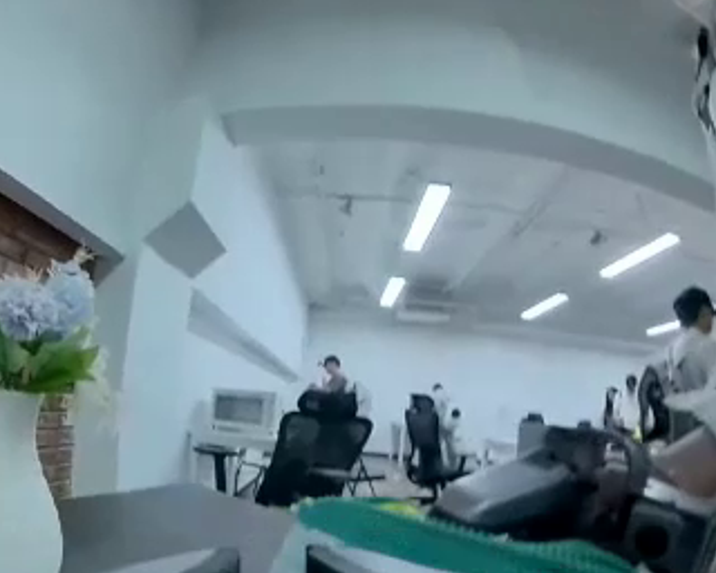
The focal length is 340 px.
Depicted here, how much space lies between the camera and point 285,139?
161.4cm

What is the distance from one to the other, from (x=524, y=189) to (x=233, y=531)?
3.898m

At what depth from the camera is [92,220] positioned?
2.855 feet

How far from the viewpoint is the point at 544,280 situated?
5.269m

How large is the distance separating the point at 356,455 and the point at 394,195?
2913mm

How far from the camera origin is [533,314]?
19.124 ft

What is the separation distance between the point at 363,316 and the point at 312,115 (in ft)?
15.048

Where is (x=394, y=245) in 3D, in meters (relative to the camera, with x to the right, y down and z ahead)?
(0.492, -0.554, 4.732)

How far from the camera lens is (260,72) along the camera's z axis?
1502 mm

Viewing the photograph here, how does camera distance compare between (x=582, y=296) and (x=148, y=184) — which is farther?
(x=582, y=296)

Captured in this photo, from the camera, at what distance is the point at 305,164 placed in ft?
10.858

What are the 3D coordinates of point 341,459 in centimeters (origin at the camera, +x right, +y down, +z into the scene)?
(-5.7, 83.4, 150.5)

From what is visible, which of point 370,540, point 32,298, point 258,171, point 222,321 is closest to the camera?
point 370,540

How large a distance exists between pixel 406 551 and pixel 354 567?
45 millimetres

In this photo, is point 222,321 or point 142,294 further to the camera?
point 222,321

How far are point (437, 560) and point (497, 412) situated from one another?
239.33 inches

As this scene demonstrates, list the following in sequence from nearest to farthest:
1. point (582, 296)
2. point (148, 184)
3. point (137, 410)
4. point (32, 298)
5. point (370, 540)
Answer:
point (370, 540) < point (32, 298) < point (137, 410) < point (148, 184) < point (582, 296)

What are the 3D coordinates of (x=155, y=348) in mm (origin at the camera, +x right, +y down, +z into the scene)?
(-748, 199, 1101)

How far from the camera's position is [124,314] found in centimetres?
95.9

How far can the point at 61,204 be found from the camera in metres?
0.736

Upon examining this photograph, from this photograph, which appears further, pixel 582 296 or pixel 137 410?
pixel 582 296

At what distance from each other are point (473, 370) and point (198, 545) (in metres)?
5.830

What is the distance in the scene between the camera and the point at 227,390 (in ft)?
6.611
